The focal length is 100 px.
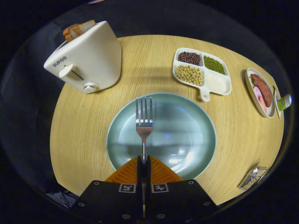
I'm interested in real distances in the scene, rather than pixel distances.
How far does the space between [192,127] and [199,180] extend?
0.458 ft

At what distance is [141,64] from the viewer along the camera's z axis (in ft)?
0.839

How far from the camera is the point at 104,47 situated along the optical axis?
0.470 ft

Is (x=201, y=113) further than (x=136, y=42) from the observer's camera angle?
No

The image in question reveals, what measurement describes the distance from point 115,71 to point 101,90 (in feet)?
0.235

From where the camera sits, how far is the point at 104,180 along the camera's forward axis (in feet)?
0.560

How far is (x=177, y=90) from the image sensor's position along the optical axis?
0.719 ft

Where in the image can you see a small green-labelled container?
[284, 102]

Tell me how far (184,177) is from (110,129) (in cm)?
17.7

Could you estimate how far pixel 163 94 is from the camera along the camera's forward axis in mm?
182

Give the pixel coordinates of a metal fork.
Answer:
(143, 121)

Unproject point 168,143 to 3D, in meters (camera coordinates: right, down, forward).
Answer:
(0.036, 0.067, 0.181)

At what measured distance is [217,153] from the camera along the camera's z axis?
0.546ft

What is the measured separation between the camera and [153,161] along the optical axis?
117 mm

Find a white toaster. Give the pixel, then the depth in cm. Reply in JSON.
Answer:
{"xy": [88, 61], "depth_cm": 12.8}

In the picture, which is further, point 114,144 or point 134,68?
point 134,68

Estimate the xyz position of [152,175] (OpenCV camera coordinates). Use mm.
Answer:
(3, 72, 84)

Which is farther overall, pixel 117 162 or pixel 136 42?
pixel 136 42

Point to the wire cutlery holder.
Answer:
[254, 178]

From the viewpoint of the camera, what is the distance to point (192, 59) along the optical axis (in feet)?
0.755

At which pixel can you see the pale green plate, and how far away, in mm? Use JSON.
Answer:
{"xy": [192, 124], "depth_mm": 184}

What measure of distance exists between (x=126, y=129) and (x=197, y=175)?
0.571 ft
